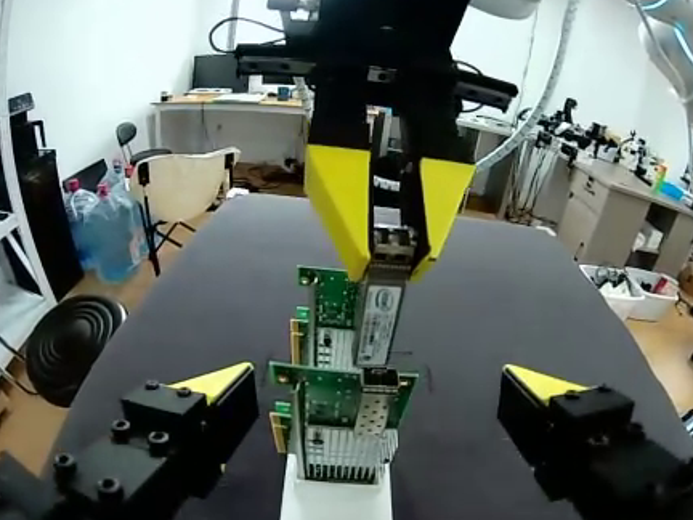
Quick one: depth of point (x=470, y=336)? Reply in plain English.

About 14.8 in.

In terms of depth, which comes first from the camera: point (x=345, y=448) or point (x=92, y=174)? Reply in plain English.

Point (x=345, y=448), it seems.

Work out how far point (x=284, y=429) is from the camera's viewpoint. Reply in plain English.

Its depth is about 6.7 in.

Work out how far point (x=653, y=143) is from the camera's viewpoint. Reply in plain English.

Its depth is about 73.9 in.

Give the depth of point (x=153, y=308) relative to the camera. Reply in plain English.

I'd say 14.2 in.

